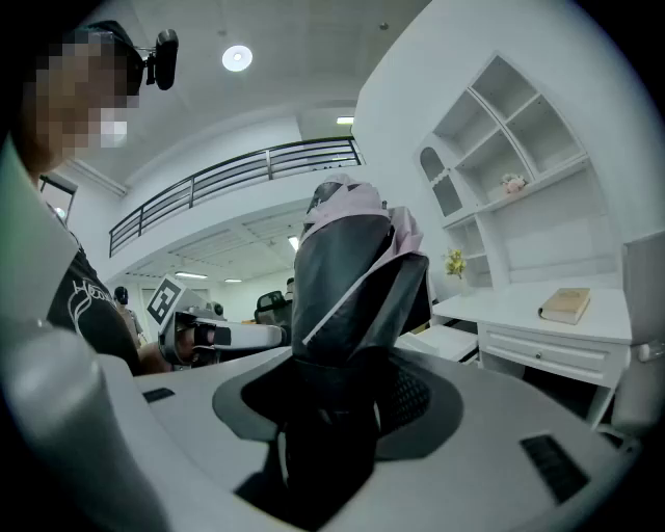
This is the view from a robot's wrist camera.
Q: What is the direct line distance between the spot at (268, 335) and the spot at (470, 189) (m)?
A: 1.31
Q: Let me know the depth of the spot at (270, 150). Give it in m.
A: 2.31
Q: Not the pixel distance, the real one: how far is the spot at (281, 159) from the spot at (230, 236) (m)?
A: 1.72
Q: What is the distance between the camera and the spot at (274, 207) (m)?
A: 2.11
Q: quick check: the spot at (281, 159) or the spot at (236, 201) closer to cam?
A: spot at (236, 201)
Q: Report the depth value at the spot at (268, 335). Give it in m.
A: 0.15
